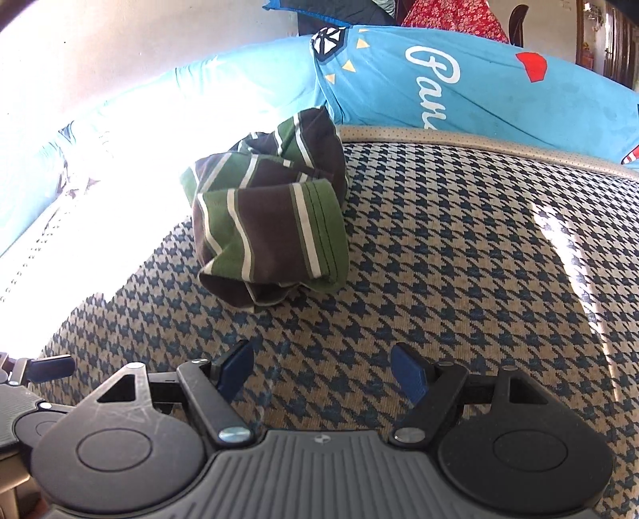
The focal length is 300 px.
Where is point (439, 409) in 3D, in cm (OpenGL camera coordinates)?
(2.9, -3.3, -6.4)

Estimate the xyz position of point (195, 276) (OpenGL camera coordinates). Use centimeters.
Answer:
(-12.7, 0.0, -28.2)

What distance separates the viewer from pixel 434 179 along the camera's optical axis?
316 millimetres

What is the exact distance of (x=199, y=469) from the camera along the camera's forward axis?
0.04 m

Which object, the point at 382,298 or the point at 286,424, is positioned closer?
the point at 286,424

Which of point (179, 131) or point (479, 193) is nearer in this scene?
point (479, 193)

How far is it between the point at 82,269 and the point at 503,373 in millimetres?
471

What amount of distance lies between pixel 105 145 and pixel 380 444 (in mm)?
770

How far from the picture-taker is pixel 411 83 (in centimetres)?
35.5

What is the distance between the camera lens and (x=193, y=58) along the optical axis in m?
0.85

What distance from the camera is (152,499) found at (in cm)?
3.3

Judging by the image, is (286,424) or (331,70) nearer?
(286,424)

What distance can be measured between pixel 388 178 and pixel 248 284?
212 millimetres

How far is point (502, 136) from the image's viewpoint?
0.36 meters

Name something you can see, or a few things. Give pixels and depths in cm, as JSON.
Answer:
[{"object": "blue bedding", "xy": [400, 88], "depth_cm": 36.2}, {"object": "houndstooth cover", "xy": [459, 260], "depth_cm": 24.5}, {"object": "striped garment", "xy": [267, 223], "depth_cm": 19.4}]

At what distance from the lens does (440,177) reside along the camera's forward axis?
12.47 inches

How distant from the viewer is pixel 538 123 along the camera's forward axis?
0.32m

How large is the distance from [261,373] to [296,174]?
0.555 feet
